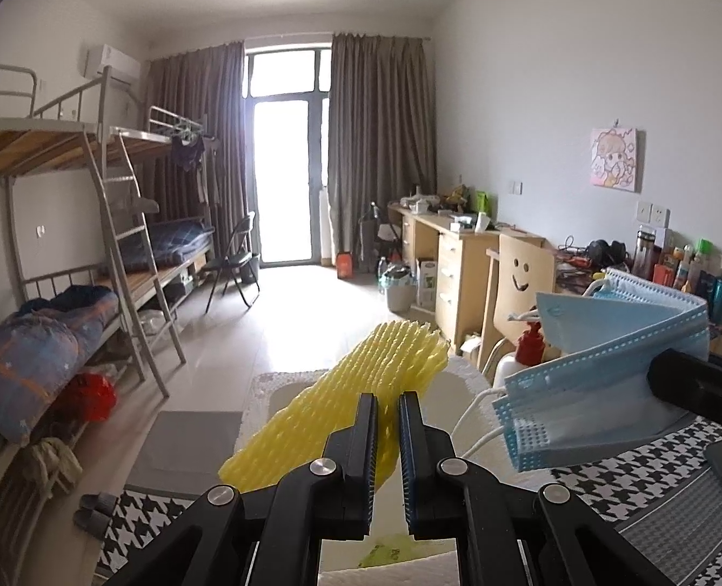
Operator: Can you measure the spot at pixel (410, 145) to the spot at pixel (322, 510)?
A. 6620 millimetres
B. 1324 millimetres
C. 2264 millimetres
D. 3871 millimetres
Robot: D
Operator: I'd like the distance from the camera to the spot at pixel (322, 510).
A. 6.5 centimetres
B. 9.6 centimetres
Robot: A
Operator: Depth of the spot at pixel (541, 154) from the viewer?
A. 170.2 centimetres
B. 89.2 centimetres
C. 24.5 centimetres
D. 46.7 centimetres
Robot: A
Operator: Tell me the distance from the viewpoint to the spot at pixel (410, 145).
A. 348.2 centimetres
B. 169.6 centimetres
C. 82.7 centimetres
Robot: A
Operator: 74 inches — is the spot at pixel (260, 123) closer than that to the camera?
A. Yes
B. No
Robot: B
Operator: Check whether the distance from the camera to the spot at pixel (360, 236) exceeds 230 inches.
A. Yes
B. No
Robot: B
